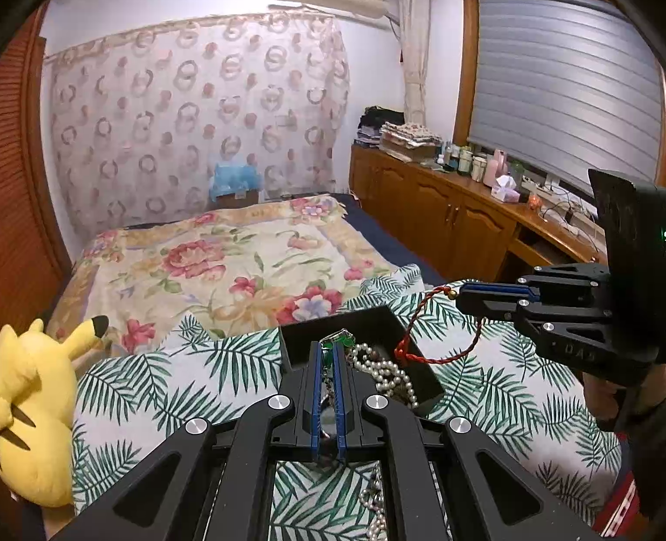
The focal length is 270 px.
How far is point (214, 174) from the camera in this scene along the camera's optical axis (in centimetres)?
175.3

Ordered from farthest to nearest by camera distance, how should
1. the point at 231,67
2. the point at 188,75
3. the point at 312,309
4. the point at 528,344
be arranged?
1. the point at 231,67
2. the point at 188,75
3. the point at 312,309
4. the point at 528,344

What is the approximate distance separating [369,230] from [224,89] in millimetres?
1438

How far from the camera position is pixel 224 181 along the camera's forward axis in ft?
5.77

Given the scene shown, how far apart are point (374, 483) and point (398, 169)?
180.2cm

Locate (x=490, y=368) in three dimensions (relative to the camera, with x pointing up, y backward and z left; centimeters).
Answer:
(-12.9, -29.8, -21.5)

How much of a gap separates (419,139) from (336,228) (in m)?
0.89

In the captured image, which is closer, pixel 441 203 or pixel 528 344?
pixel 528 344

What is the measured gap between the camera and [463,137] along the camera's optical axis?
1.60 m

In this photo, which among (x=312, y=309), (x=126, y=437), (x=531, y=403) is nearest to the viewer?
(x=126, y=437)

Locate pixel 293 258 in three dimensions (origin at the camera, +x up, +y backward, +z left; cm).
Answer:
(4.4, -98.9, 14.9)

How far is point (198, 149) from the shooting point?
1598 millimetres

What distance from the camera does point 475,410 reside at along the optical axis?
0.25 m

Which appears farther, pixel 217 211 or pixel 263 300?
pixel 217 211

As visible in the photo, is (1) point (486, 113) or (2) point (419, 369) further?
(1) point (486, 113)

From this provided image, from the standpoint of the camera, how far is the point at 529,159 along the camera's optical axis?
4.020 feet

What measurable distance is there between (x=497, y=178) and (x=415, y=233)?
0.65m

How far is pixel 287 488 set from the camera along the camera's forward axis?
0.18 metres

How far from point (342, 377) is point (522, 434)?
0.982 feet

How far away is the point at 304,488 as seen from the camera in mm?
177

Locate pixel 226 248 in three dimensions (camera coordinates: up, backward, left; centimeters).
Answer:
(9.4, -102.8, 43.4)

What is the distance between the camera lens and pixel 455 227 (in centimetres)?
137.6

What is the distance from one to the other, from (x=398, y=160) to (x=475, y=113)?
0.71 metres
